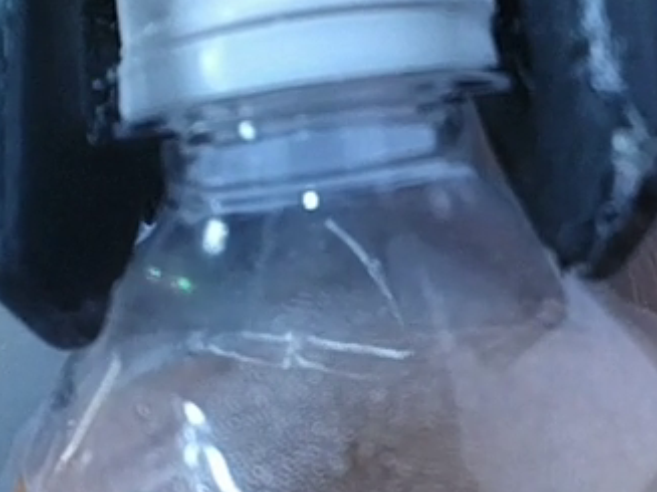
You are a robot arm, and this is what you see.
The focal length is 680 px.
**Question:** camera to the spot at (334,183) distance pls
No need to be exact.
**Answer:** Roughly 44 mm

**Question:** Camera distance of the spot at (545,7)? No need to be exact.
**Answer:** Roughly 38 mm

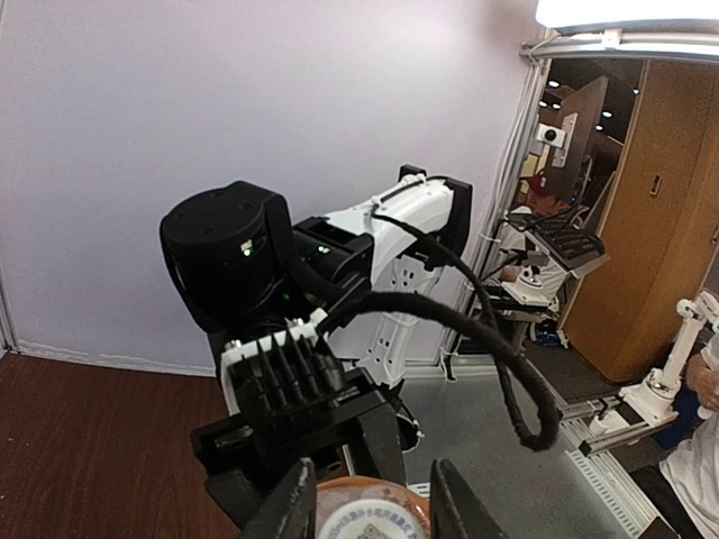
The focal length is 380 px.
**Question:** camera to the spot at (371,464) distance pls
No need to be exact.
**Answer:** Roughly 168 mm

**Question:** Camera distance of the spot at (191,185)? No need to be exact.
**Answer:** Roughly 575 mm

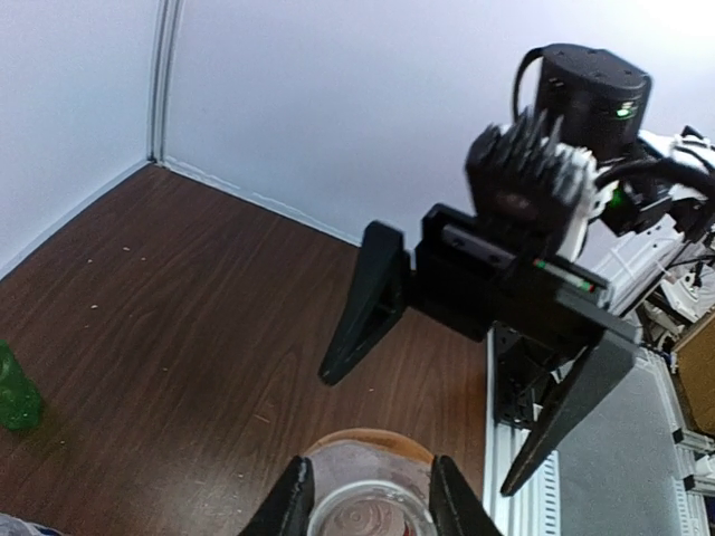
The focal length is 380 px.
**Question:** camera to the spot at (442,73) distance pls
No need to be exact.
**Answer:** Roughly 503 mm

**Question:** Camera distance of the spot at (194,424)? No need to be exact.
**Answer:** Roughly 350 mm

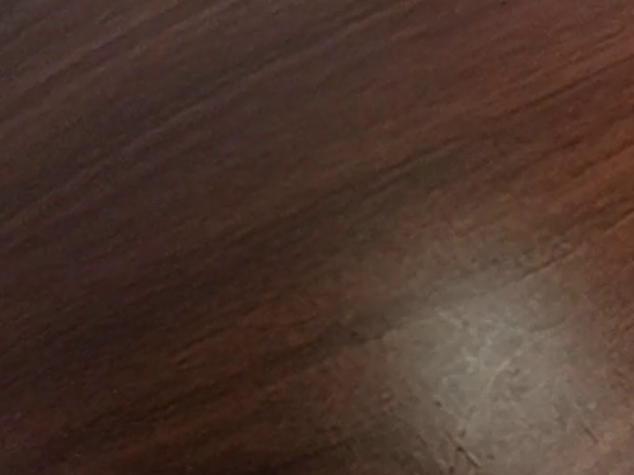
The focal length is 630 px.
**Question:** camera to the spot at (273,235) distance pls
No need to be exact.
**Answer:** Roughly 146 mm

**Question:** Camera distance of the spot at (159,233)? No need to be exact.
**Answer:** Roughly 150 mm

